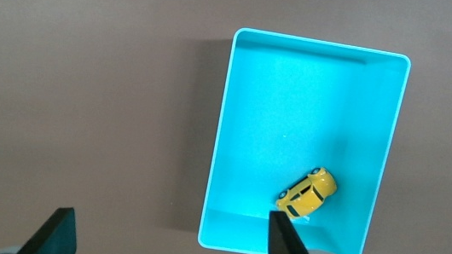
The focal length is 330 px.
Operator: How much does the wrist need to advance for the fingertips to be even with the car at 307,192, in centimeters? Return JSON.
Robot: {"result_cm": 35.4}
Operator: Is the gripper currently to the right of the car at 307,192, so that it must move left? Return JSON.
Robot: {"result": false}
